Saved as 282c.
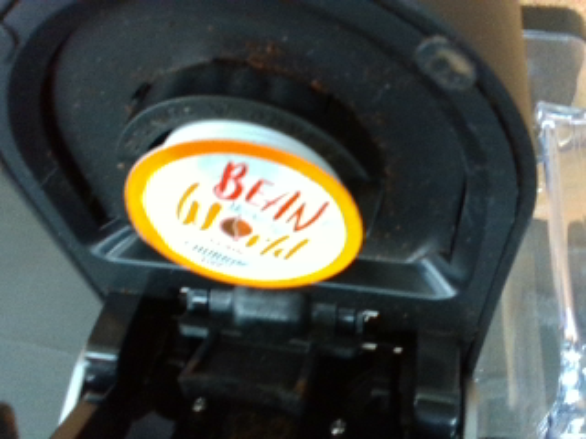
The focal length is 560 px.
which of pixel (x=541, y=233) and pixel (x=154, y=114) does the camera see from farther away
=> pixel (x=541, y=233)
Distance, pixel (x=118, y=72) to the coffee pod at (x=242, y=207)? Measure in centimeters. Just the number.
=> 3.7
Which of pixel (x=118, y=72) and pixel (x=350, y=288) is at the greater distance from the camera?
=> pixel (x=350, y=288)
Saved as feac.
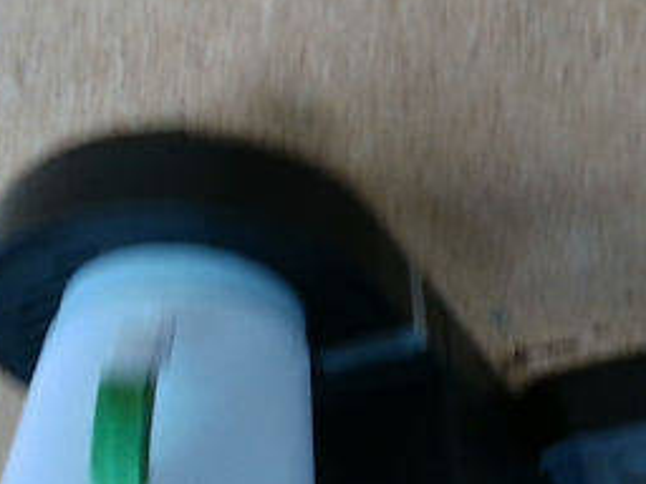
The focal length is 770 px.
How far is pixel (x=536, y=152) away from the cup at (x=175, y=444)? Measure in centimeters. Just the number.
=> 11.5
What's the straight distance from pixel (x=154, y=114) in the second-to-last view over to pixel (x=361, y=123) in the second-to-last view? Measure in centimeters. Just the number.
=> 4.1
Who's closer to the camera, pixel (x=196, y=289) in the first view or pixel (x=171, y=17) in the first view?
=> pixel (x=171, y=17) in the first view
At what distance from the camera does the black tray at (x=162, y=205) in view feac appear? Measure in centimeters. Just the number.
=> 17.6
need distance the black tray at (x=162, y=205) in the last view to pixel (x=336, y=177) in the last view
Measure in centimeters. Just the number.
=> 5.0
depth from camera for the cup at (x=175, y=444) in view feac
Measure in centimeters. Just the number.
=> 14.7
